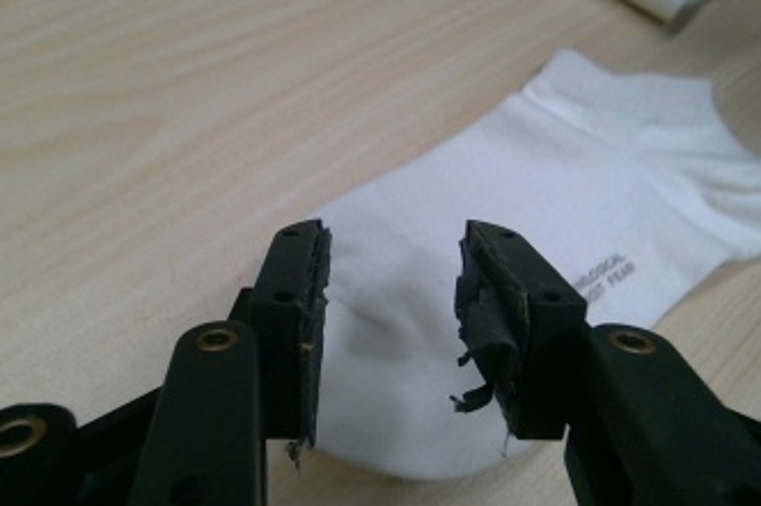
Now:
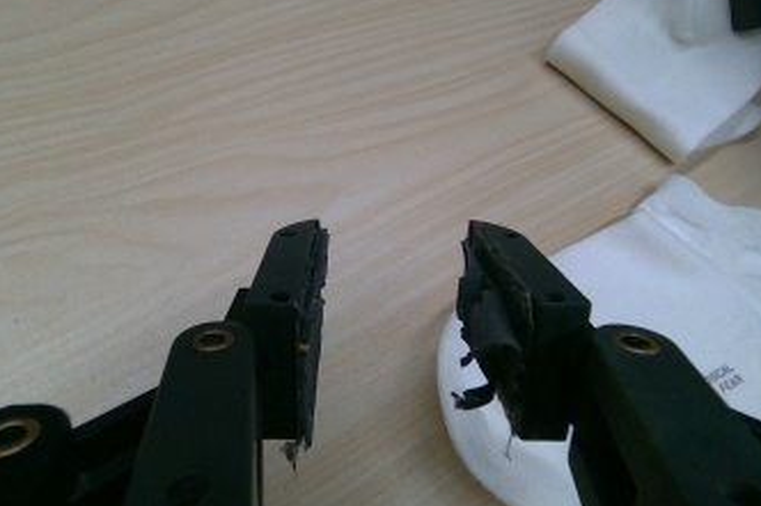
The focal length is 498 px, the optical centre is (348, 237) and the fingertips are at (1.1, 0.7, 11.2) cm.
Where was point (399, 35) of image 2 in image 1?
out of view
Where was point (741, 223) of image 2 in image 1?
[638, 93]
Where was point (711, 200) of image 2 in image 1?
[604, 72]
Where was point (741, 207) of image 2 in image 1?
[637, 75]
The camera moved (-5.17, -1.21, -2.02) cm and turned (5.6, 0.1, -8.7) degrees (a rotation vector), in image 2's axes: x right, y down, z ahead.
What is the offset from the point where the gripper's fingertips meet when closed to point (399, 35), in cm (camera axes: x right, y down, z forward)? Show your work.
Match in image 1: out of view, so can't triangulate
Depth by eye ≈ 24.3 cm
Right of the camera = (x − centre x) × depth ÷ focal length = (399 − 348) × 24.3 ÷ 498 = 2.5 cm
Down from the camera = (y − centre y) × depth ÷ focal length = (35 − 237) × 24.3 ÷ 498 = -9.9 cm
From the fingertips = (right, down, depth) − fingertips = (2.5, -9.9, 24.3) − (1.1, 0.7, 11.2) = (1.4, -10.6, 13.1) cm
Would the fingertips close on that exact spot? no
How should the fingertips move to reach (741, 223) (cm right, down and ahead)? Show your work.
Match in image 1: (638, 93)
Lens distortion: small
Without the rotation = (638, 93) rotated by (-5.6, -0.1, 8.7) degrees = (646, 188)
Parallax in x = 646 − 741 = -95 px
Pixels from centre = 646 − 348 = 298 px
Depth = (focal length × move right − pixels from centre × move ahead) ÷ parallax = (498 × (-5.17) − 298 × (-2.02)) ÷ (-95) = (-2574.66 − (-601.96)) ÷ (-95) = -1972.7 ÷ (-95) = 20.8 cm
Right of the camera ≈ 16.7 cm
Down from the camera ≈ -0.6 cm
From the fingertips = (right, down, depth) − fingertips = (16.7, -0.6, 20.8) − (1.1, 0.7, 11.2) = (15.6, -1.3, 9.6) cm
Would the fingertips close on that exact spot? no
